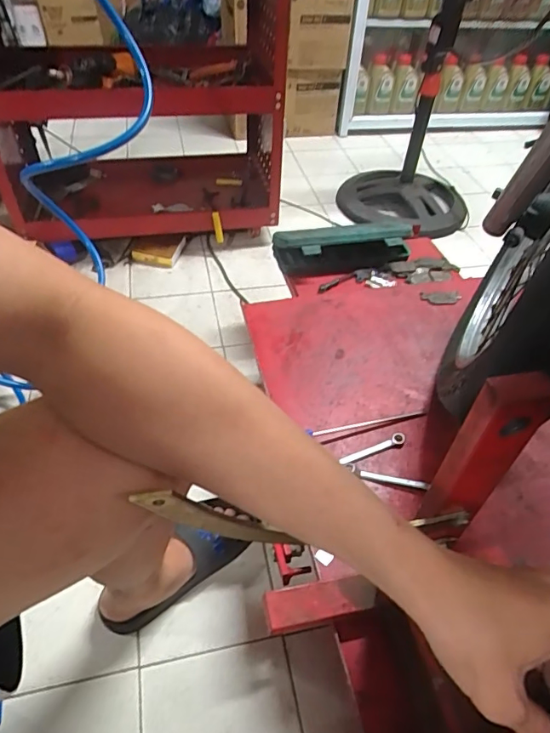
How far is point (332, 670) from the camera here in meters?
0.666

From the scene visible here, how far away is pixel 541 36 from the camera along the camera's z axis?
1500 millimetres

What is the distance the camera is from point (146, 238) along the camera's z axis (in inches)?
49.10

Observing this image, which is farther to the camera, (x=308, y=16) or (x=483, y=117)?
(x=483, y=117)

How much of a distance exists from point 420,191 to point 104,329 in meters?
1.319

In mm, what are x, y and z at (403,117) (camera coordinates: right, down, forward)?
(432, -841, 1625)

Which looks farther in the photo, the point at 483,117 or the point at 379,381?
the point at 483,117

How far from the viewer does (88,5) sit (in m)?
1.821

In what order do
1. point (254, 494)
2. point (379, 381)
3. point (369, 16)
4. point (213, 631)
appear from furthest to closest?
1. point (369, 16)
2. point (379, 381)
3. point (213, 631)
4. point (254, 494)

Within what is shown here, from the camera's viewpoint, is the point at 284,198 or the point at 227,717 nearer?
the point at 227,717

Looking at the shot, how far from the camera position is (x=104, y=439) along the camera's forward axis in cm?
27.8

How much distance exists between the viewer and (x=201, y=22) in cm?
190.5

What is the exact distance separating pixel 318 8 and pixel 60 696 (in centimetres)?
163.2

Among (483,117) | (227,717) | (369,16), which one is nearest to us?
(227,717)

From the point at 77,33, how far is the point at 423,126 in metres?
1.499

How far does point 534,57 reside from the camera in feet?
5.166

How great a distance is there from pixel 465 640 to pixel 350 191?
1.378 metres

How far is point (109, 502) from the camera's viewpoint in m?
0.290

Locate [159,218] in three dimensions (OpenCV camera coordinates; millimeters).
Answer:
(-295, -377, 1230)

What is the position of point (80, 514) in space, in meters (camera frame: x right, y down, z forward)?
(-0.116, 0.088, 0.286)

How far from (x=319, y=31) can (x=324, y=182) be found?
427 mm

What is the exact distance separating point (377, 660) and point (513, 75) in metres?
1.797

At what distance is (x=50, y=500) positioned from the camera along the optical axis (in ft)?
0.924
